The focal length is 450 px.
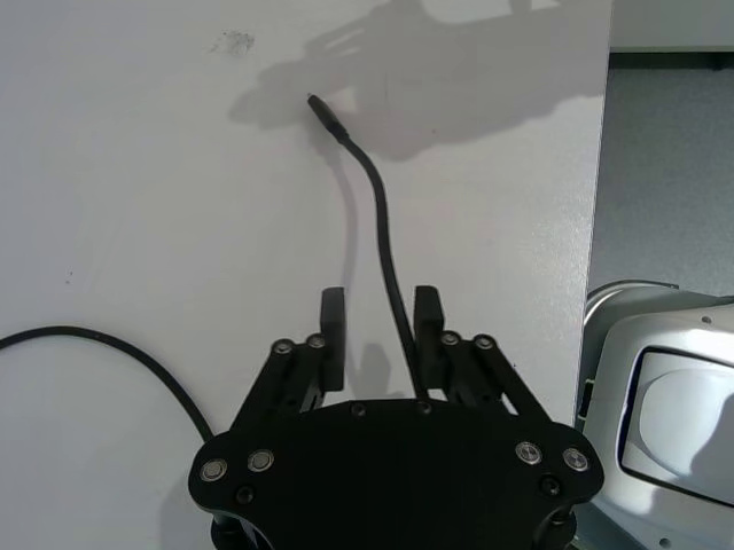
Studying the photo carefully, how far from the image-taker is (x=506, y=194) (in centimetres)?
28.4

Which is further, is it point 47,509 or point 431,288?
point 47,509

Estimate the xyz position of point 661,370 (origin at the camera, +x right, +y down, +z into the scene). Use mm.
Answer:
(330, 116, 505)

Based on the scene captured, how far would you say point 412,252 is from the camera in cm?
27.4

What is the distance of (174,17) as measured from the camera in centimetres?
36.9

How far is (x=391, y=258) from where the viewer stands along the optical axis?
0.27 metres

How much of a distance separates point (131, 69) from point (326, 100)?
16.1 cm

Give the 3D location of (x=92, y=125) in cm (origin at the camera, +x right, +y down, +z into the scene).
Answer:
(-20.3, -10.5, 32.9)

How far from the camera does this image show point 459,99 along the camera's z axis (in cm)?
31.3

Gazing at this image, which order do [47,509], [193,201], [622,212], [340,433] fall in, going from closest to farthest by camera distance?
1. [340,433]
2. [47,509]
3. [193,201]
4. [622,212]

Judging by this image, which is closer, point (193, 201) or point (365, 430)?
point (365, 430)

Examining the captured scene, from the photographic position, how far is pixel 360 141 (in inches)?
12.11

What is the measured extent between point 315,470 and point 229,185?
0.24 m

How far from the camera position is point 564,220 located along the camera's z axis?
27.2 cm

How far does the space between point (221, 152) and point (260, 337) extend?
137 millimetres

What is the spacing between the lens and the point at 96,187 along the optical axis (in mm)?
308

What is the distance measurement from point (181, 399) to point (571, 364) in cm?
21.5
